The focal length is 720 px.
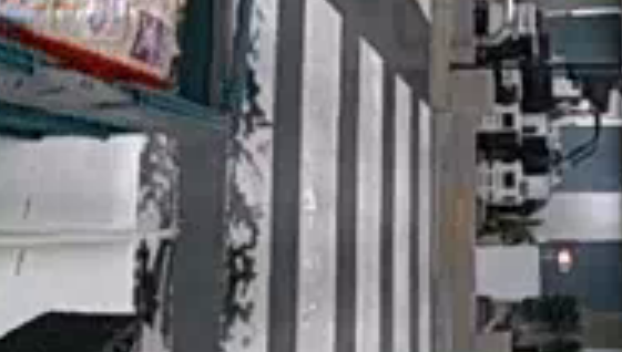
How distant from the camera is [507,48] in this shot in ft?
28.328

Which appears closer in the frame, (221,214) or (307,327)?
(221,214)

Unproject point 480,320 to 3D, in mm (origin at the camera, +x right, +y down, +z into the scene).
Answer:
(2143, 1816, 8970)

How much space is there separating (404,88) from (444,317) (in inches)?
94.31

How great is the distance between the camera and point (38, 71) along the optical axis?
324 mm

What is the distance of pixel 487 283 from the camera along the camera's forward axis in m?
8.483

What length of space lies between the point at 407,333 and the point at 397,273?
570 mm

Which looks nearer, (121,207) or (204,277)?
(121,207)

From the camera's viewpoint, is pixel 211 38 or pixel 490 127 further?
pixel 490 127

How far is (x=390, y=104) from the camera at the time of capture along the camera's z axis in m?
4.935

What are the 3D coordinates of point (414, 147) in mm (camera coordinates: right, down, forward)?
(829, -226, 5678)

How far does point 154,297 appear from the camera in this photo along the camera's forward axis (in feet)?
6.879

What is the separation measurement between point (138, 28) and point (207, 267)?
204.9 centimetres

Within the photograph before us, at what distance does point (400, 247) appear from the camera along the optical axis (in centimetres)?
518.0

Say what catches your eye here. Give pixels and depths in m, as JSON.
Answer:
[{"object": "bag", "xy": [88, 21], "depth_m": 0.364}]

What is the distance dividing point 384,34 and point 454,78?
209.0cm

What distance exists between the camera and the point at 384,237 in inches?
184.06

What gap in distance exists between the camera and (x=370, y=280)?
14.303 feet
